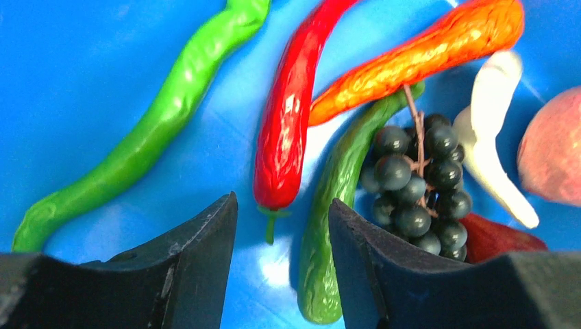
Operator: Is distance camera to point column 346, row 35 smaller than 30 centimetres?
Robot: yes
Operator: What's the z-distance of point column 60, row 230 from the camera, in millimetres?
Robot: 165 millimetres
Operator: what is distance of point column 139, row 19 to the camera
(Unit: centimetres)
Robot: 16.4 centimetres
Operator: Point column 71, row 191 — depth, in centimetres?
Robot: 14.7 centimetres
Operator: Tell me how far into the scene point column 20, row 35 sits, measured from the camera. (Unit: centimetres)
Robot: 15.6 centimetres
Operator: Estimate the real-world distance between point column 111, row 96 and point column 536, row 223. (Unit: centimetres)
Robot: 27.1 centimetres
